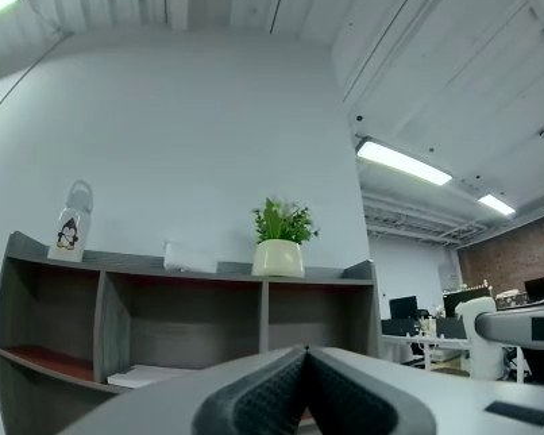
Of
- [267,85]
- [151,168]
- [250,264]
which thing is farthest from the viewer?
[267,85]

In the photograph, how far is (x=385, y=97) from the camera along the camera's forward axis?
1.501 metres

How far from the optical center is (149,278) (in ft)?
1.170

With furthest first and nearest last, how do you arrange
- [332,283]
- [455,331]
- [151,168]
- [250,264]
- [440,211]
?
[440,211] → [455,331] → [151,168] → [250,264] → [332,283]

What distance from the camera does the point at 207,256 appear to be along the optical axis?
38.9cm

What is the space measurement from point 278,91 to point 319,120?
22.3 cm

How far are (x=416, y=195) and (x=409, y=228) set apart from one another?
45.89 inches

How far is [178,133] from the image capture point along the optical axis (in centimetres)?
63.5

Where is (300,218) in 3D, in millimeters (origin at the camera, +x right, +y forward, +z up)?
(57, 414, -1)

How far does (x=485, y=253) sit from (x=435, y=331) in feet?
10.251

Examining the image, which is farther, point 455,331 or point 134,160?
point 455,331

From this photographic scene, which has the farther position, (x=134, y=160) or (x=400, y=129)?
(x=400, y=129)

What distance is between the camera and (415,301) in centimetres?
217.6

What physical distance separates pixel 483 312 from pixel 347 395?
17.3cm

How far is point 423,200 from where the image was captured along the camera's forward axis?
2.703 meters

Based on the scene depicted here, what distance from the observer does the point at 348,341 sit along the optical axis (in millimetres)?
437

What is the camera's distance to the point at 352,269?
487 mm

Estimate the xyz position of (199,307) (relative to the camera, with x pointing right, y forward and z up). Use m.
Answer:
(-0.169, 0.423, -0.196)

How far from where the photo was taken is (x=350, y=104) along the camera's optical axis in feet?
5.328

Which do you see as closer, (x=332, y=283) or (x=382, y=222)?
(x=332, y=283)

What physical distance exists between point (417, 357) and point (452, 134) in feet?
11.021

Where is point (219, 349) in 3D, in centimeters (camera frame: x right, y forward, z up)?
(-12.5, 39.0, -28.5)

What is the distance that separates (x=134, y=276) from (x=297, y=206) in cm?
33.8
